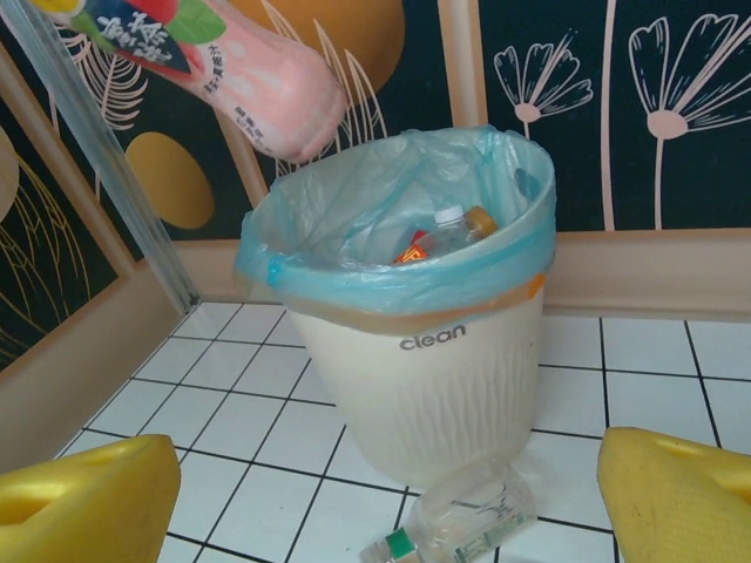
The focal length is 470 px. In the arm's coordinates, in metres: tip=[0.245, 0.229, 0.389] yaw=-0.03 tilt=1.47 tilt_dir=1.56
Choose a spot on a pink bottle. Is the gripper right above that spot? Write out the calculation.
Pink bottle: pixel (259, 76)
Where the gripper would land: below the image
Error right in the image ≈ -0.050 m
Error up in the image ≈ 0.201 m
Image right, in the arm's axes = (cos(yaw), sin(yaw)) = (cos(-0.03), sin(-0.03)) = (1.000, -0.030)
Image up, in the arm's axes = (-sin(yaw), cos(yaw)) = (0.030, 1.000)
Move = error right * image right + error up * image up = -0.050 * (1.000, -0.030) + 0.201 * (0.030, 1.000) = (-0.044, 0.203) m
New position = tip + move = (0.245, 0.229) + (-0.044, 0.203) = (0.201, 0.432) m
Length of the move = sqrt((-0.044)^2 + 0.203^2) = 0.208 m
Lined up (within 0.02 m)? 0.208 >= 0.02, so no
